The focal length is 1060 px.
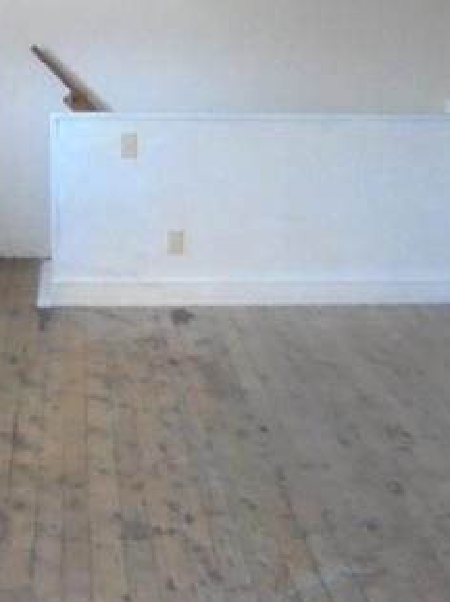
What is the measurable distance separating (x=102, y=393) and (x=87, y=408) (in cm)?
16

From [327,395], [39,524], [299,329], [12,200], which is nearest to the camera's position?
[39,524]

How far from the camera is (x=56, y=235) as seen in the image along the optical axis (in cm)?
469

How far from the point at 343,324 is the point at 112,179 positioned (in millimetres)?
1181

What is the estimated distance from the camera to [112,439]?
3.35m

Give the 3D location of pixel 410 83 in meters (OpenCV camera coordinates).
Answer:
(0.99, -1.16, 5.64)

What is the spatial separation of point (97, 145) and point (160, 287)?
2.29 ft

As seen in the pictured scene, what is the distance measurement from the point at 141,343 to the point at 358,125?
141cm

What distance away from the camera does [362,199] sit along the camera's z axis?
190 inches

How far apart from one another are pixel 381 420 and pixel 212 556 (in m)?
1.09

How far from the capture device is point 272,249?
4.82 meters

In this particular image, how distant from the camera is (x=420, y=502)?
9.97 ft

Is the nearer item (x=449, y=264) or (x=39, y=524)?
(x=39, y=524)

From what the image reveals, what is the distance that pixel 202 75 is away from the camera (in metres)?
5.46

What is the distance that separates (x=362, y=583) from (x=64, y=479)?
905 mm

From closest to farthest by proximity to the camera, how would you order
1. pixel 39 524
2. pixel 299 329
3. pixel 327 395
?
pixel 39 524 → pixel 327 395 → pixel 299 329

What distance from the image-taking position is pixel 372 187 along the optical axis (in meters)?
4.80

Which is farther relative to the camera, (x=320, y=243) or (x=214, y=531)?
(x=320, y=243)

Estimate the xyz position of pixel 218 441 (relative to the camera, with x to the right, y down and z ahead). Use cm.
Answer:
(-3, 43, 338)

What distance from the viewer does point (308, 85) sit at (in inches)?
219

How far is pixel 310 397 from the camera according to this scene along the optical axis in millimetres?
3791

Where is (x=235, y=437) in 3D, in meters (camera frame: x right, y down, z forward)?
(0.03, 0.42, 3.42)
